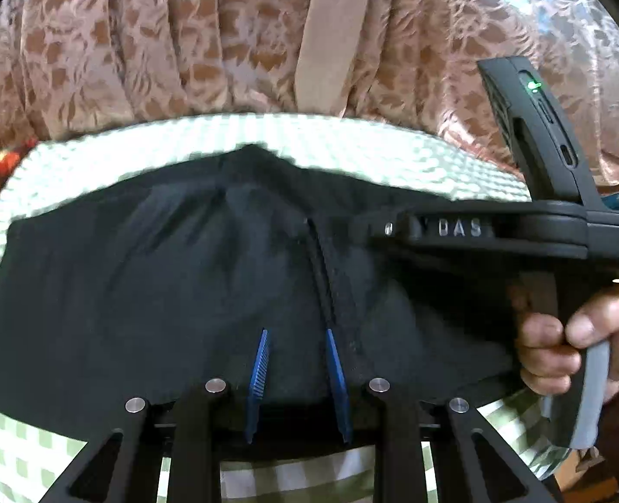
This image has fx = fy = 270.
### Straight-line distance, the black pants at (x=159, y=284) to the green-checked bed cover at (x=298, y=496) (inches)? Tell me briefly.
The distance is about 5.5 inches.

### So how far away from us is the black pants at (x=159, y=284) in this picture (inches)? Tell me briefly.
It's 5.6 inches away.

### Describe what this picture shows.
A black garment lies on a green-and-white checked cover in front of shiny brown floral fabric, with a gripper in the foreground and a hand holding another gripper device on the right.

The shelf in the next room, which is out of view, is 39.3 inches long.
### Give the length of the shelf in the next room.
The shelf in the next room is 39.3 inches long.

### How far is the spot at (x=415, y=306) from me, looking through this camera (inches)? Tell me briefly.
6.7 inches from the camera.

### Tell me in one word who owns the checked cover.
Unknown

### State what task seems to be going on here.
Someone seems to be folding or arranging a black garment with hand-held grippers.

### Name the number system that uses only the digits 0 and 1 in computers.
The binary system

